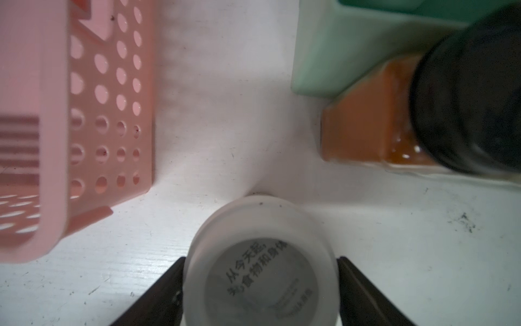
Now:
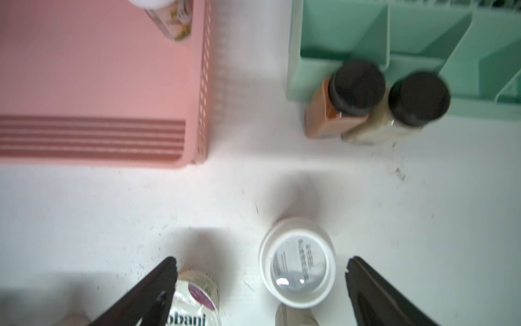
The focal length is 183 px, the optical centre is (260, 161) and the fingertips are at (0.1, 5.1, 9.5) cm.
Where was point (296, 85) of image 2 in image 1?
[317, 64]
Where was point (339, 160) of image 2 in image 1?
[372, 197]
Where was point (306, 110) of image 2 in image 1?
[326, 111]
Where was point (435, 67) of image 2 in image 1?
out of view
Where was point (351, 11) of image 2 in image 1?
out of view
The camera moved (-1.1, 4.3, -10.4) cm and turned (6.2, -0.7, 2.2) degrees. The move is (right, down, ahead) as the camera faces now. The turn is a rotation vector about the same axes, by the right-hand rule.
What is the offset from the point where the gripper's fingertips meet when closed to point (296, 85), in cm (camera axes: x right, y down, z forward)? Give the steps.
Match in image 1: (317, 64)
Lens distortion: small
With the camera's turn undone = (317, 64) rotated by (-6.2, 0.7, -2.2) degrees = (313, 86)
Parallax in x = 313 - 296 = 17 px
Pixels from centre = 313 - 260 = 53 px
Depth = (focal length * move right - pixels from centre * move ahead) / parallax = (183 * (-1.1) - 53 * (-10.4)) / 17 = (-201.3 - (-551.2)) / 17 = 349.9 / 17 = 20.6 cm
Right of the camera: about 4.1 cm
Down from the camera: about -7.9 cm
Offset = (right, down, depth) - fingertips = (4.1, -7.9, 20.6) - (0.1, 5.1, 9.5) = (4.0, -13.0, 11.1) cm
Between the fingers? no
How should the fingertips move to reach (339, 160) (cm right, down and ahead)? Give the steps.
Match in image 1: (372, 197)
Lens distortion: small
With the camera's turn undone = (372, 197) rotated by (-6.2, 0.7, -2.2) degrees = (380, 214)
Parallax in y = 214 - 160 = 54 px
Pixels from centre = 214 - 161 = 53 px
Depth = (focal length * move down - pixels from centre * move ahead) / parallax = (183 * 4.3 - 53 * (-10.4)) / 54 = (786.9 - (-551.2)) / 54 = 1338.1 / 54 = 24.8 cm
Right of the camera = (x - centre x) * depth / focal length = (339 - 260) * 24.8 / 183 = 10.7 cm
Down from the camera = (y - centre y) * depth / focal length = (160 - 161) * 24.8 / 183 = -0.1 cm
Offset = (right, down, depth) - fingertips = (10.7, -0.1, 24.8) - (0.1, 5.1, 9.5) = (10.6, -5.2, 15.3) cm
Between the fingers? no
